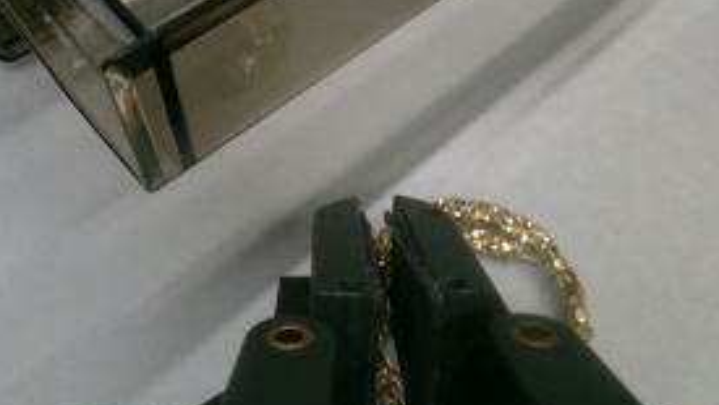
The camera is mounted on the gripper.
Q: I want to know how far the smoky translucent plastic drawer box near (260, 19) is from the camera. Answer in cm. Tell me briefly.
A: The smoky translucent plastic drawer box near (260, 19) sits 6.9 centimetres from the camera.
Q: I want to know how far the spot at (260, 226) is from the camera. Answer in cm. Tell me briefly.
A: The spot at (260, 226) sits 11.9 centimetres from the camera.
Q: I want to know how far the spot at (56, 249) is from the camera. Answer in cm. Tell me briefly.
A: The spot at (56, 249) sits 11.1 centimetres from the camera.
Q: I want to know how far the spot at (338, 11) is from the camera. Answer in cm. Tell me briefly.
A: The spot at (338, 11) sits 8.3 centimetres from the camera.
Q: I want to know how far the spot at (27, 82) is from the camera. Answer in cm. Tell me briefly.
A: The spot at (27, 82) sits 12.8 centimetres from the camera.
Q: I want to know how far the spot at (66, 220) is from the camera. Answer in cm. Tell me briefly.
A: The spot at (66, 220) sits 11.4 centimetres from the camera.
